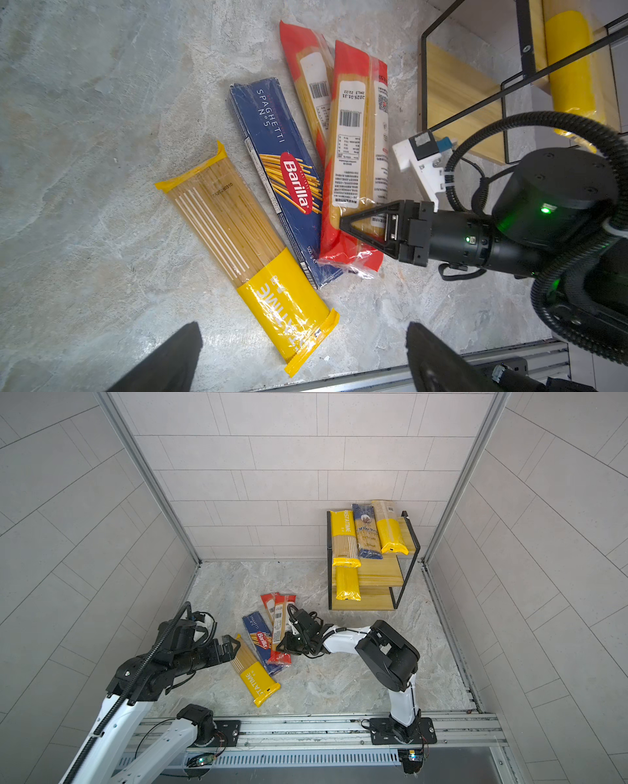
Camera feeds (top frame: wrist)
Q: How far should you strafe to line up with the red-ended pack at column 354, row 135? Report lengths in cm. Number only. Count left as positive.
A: -7
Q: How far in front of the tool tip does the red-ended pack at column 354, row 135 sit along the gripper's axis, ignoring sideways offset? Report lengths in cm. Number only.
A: 25
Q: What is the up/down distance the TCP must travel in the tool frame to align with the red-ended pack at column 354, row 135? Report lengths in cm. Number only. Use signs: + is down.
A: -3
